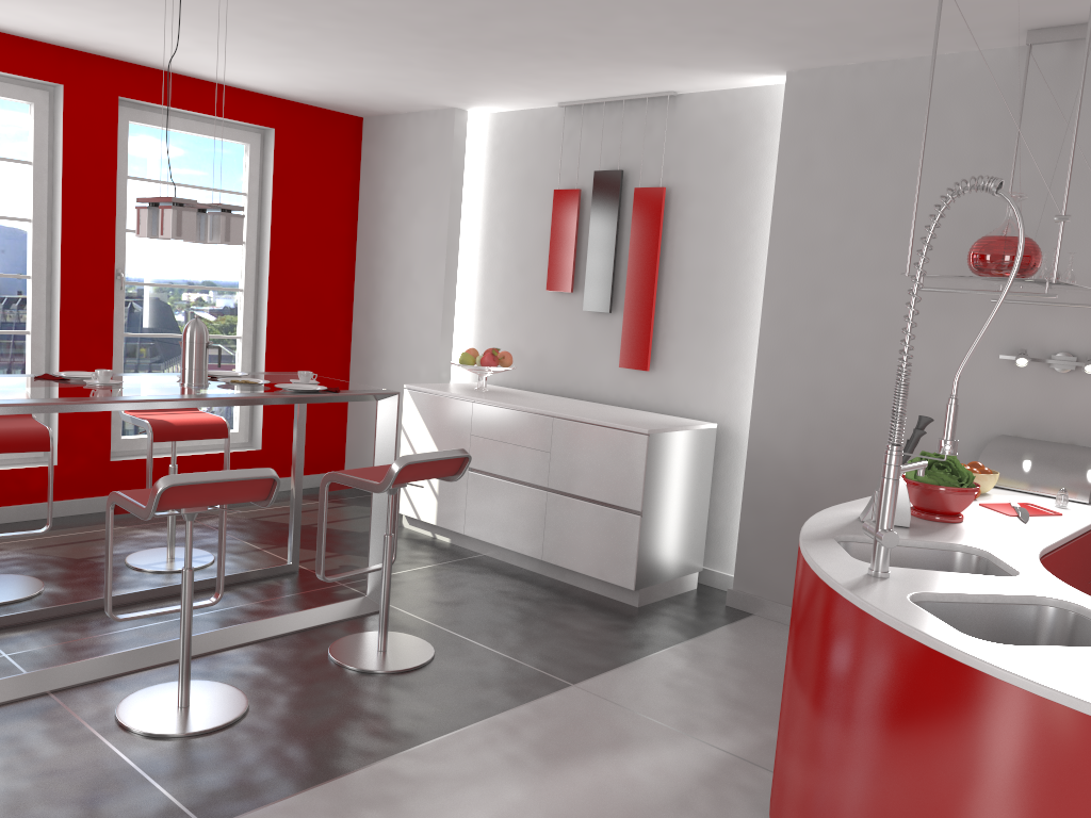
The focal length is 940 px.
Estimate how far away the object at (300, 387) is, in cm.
394.8
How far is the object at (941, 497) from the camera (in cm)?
294.2
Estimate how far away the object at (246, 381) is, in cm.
400.2
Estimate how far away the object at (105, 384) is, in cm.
363.7
